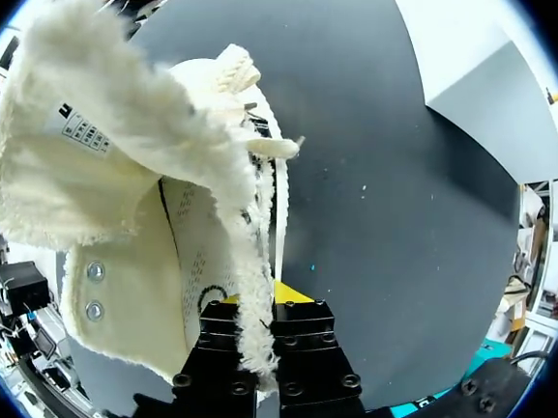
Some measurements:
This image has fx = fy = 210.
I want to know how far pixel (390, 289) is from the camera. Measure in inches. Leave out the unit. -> 5.8
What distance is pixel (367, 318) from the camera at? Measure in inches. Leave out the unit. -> 5.8
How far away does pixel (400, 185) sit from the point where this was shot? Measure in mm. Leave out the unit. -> 151
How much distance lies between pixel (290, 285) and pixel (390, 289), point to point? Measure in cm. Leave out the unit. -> 8.9
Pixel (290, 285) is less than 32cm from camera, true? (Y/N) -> Y
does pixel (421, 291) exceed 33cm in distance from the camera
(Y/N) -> N
